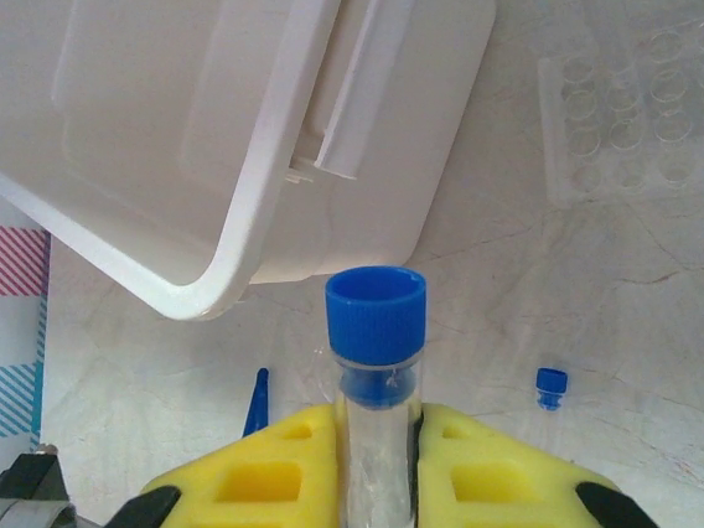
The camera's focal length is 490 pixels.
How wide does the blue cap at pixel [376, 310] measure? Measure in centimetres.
Roughly 1.5 cm.
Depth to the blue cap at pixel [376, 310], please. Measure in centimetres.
I'd say 7.0 cm.
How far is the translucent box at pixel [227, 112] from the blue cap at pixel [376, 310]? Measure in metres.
They're about 0.407 m apart.
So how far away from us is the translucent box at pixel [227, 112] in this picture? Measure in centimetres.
Close to 43.4 cm.
